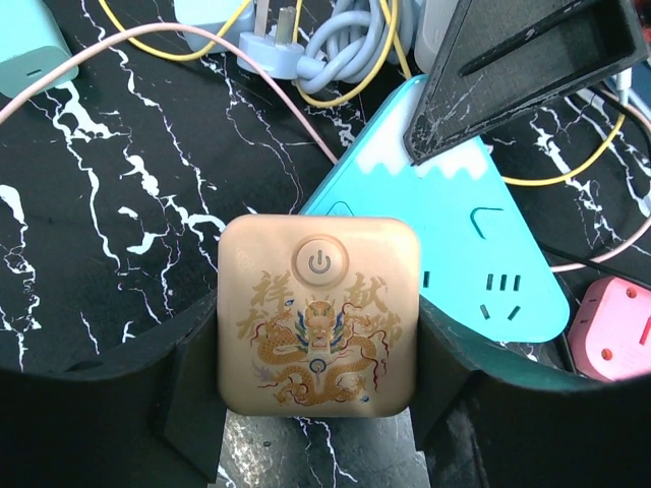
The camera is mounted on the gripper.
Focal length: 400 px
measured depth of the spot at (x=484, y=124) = 15 centimetres
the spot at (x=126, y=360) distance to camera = 8 centimetres
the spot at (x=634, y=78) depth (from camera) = 25 centimetres
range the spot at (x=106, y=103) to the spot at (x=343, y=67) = 14 centimetres
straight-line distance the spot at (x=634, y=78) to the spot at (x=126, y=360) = 32 centimetres
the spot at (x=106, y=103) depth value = 23 centimetres
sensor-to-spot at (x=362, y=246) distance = 11 centimetres
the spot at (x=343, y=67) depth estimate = 21 centimetres
